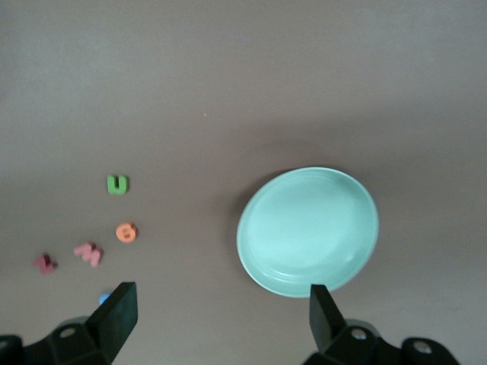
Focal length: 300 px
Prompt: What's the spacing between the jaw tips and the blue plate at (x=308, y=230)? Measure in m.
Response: Around 0.283 m, I'd say.

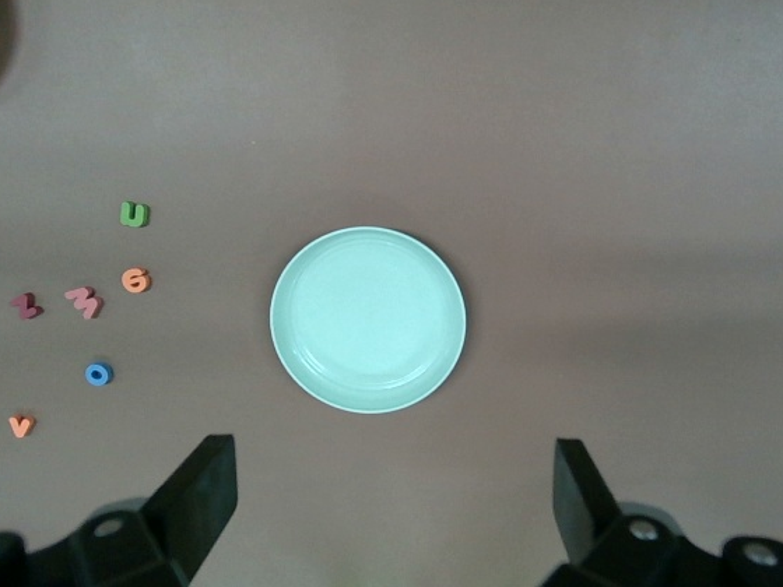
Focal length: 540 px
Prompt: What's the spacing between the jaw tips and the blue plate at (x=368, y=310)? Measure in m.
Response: Around 0.409 m, I'd say.

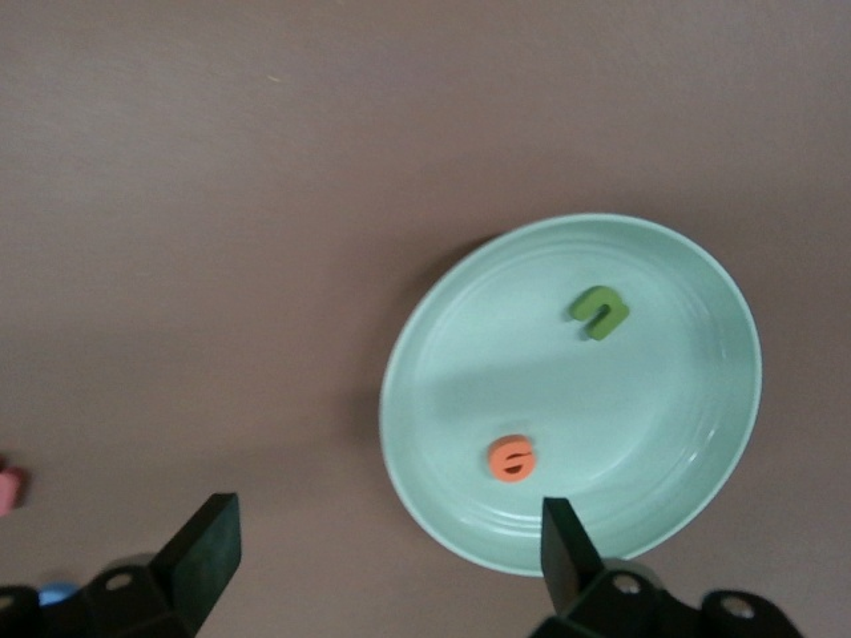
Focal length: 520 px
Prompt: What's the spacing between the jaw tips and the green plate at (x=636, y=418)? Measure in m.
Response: Around 0.179 m, I'd say.

